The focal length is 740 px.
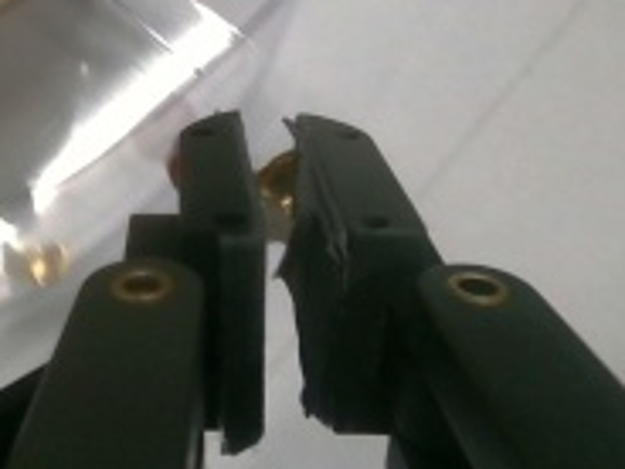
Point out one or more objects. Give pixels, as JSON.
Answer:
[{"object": "clear drawer", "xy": [8, 59]}]

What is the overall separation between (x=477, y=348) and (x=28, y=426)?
0.042 m

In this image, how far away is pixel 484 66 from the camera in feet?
0.831

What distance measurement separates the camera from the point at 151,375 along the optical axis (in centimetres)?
6.6

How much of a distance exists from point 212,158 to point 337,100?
0.139 m

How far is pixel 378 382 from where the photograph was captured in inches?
3.63

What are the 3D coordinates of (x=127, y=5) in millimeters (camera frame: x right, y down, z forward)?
(-60, -75, 235)

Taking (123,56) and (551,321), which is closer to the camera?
(551,321)

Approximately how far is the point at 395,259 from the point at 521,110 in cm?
17.6

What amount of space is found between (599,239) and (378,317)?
6.29 inches

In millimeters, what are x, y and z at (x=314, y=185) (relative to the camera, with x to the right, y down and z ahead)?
(0, -6, 99)

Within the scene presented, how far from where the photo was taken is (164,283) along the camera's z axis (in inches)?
3.16

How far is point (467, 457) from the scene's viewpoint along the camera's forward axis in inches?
3.00

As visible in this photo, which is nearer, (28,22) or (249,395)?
(249,395)

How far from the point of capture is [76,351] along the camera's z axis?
2.68 inches

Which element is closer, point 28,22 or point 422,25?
point 28,22

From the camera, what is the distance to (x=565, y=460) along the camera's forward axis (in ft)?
0.198

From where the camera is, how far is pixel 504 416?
0.065 m
